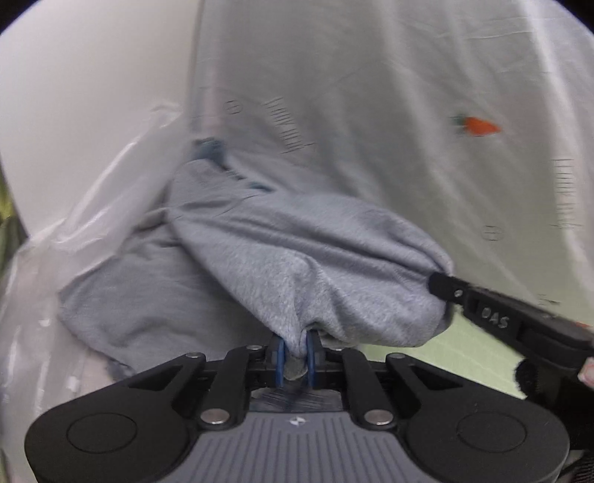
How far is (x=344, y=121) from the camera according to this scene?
407 mm

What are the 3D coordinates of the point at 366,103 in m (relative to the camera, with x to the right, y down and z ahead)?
(0.109, -0.259, 0.364)

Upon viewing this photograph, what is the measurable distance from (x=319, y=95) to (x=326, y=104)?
1.9 cm

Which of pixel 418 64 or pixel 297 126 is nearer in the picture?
pixel 418 64

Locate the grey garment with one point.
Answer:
(297, 256)

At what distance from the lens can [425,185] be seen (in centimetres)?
40.3

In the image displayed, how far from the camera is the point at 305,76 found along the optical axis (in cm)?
37.8

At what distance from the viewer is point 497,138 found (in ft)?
0.942

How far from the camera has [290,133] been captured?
0.469 m

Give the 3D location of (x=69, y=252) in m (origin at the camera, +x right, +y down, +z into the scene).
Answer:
(-0.269, -0.021, 0.246)

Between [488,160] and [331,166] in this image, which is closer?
[488,160]

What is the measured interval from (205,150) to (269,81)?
0.567 ft

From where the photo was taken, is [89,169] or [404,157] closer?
[89,169]

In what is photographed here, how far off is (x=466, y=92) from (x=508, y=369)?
0.507 m

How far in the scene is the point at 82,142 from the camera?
0.868 feet

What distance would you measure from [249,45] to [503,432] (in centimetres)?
55.6

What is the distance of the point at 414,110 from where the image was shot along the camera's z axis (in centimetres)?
33.4

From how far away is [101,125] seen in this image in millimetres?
279
